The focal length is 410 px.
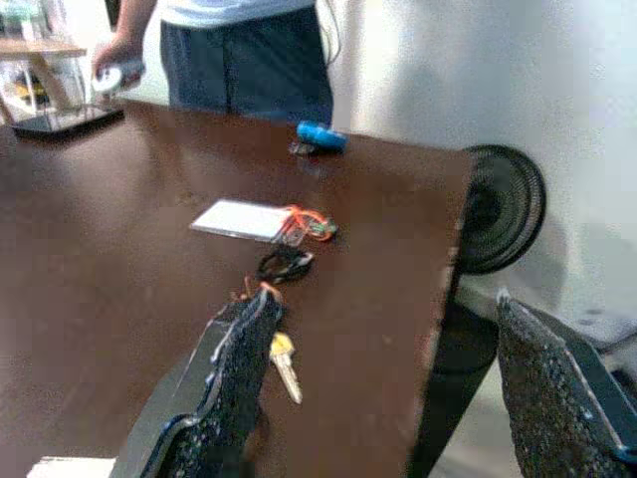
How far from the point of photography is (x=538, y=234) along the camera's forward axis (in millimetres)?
1113

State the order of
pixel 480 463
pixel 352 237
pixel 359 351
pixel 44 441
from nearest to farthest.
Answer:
pixel 44 441 < pixel 359 351 < pixel 352 237 < pixel 480 463

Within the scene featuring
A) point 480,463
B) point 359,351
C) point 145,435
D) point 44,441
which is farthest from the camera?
point 480,463

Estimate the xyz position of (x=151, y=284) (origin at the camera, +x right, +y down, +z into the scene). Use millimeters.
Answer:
(-135, 37, 320)

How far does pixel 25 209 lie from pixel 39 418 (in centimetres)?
29.9

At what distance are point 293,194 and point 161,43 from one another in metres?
0.584

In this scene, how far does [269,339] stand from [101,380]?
7.41 inches

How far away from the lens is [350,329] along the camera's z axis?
286mm

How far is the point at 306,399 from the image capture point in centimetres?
23.4

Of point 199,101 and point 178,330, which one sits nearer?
point 178,330

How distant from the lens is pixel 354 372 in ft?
0.830

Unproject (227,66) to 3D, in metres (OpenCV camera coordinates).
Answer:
(-0.191, -0.347, 0.815)

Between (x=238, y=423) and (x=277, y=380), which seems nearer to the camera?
(x=238, y=423)

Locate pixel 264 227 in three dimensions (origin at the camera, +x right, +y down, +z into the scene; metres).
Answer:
(-0.057, -0.010, 0.401)

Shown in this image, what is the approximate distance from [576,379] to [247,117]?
2.642 feet

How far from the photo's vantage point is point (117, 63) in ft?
2.597

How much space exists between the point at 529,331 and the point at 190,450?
74mm

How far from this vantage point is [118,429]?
0.697 feet

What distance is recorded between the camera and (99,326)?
0.279 m

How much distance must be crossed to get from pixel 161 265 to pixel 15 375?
12.7 cm

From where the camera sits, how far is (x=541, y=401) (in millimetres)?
81

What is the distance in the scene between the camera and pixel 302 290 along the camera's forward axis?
319mm

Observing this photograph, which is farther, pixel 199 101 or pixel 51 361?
pixel 199 101
